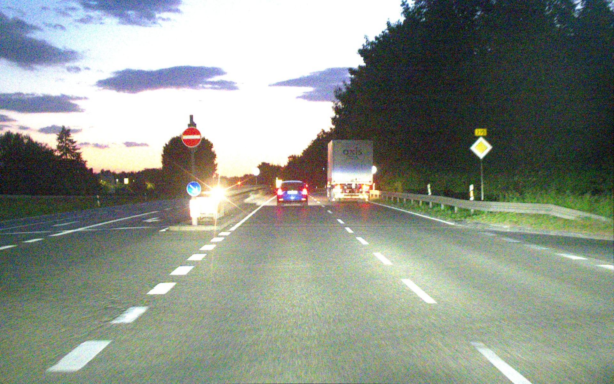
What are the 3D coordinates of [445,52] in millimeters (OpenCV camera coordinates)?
(7114, -6832, 55446)

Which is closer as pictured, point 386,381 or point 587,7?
point 386,381

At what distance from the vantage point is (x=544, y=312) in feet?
43.7

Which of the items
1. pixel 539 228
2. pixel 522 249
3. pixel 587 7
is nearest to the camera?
pixel 522 249

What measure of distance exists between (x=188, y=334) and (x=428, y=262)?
35.5 ft

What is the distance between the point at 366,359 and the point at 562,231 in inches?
840

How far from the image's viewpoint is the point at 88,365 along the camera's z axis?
31.4ft

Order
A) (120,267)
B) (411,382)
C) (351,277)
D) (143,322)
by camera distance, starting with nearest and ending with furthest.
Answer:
(411,382), (143,322), (351,277), (120,267)

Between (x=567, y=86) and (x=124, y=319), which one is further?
(x=567, y=86)

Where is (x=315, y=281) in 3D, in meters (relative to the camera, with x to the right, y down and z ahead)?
(0.17, 1.49, 17.65)

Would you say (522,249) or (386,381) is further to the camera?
(522,249)

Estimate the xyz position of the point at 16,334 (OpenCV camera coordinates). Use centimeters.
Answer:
(-303, 153, 1152)

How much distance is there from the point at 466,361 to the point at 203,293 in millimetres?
6601

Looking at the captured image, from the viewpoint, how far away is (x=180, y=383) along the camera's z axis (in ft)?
29.0

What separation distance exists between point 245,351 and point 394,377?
1899 mm

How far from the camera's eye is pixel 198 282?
17591 millimetres

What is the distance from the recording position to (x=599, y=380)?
879cm

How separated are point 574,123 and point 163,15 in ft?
46.9

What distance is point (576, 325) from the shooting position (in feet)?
40.1

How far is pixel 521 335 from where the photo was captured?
1149 centimetres

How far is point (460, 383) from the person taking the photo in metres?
8.70

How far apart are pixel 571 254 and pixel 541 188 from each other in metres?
17.0

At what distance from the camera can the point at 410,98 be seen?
56707 millimetres
